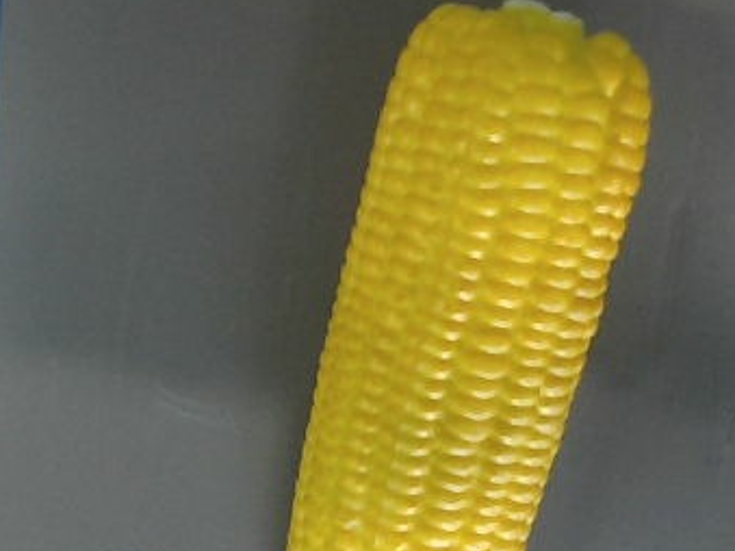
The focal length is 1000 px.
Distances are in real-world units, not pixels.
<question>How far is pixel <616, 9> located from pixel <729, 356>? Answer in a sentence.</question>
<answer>distance from pixel <616, 9> to pixel <729, 356> is roughly 7.9 centimetres</answer>
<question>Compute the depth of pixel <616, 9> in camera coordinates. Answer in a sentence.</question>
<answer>Along the camera's viewing axis, pixel <616, 9> is 21.0 centimetres out.</answer>
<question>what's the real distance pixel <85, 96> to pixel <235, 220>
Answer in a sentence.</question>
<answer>In the real scene, pixel <85, 96> and pixel <235, 220> are separated by 4.3 centimetres, point to point.</answer>
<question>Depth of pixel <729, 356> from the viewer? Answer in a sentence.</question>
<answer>Looking through the camera, pixel <729, 356> is about 22.0 centimetres away.</answer>
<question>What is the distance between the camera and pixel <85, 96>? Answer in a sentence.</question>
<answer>Pixel <85, 96> appears at a camera distance of 22.1 centimetres.</answer>
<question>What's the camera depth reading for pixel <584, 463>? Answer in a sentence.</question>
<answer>Pixel <584, 463> lies at roughly 22.6 centimetres from the camera.</answer>
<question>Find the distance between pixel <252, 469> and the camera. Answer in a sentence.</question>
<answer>The depth at pixel <252, 469> is 23.2 centimetres.</answer>
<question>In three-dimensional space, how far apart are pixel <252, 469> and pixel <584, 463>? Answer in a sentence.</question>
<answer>From pixel <252, 469> to pixel <584, 463> it is 7.5 centimetres.</answer>
